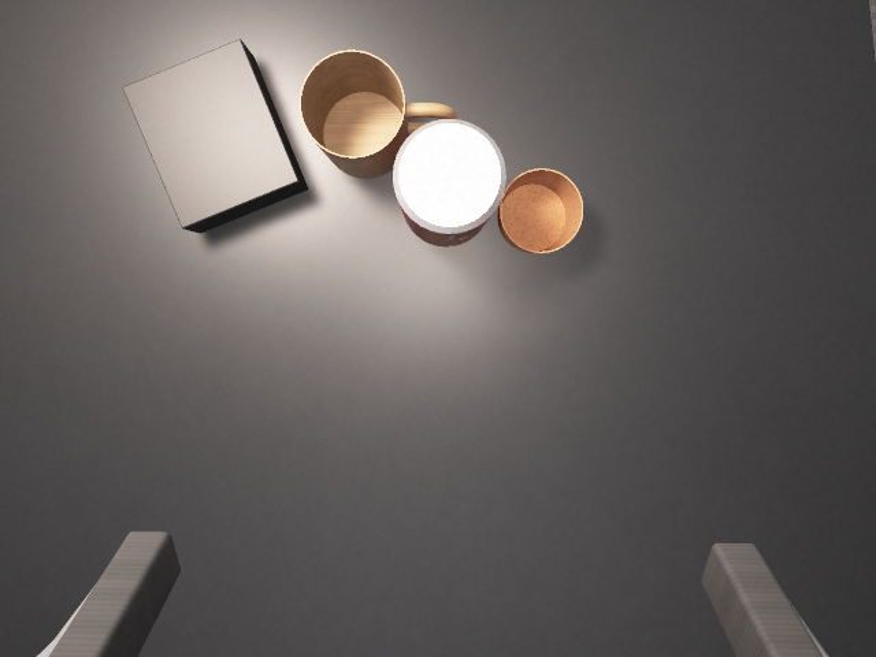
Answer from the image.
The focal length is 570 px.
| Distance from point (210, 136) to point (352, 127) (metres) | 0.111 |
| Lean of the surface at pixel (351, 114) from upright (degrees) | 90 |
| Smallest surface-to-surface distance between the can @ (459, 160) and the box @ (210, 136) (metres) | 0.078 |
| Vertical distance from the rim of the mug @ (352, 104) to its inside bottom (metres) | 0.074 |
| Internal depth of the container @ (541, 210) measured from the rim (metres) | 0.040 |
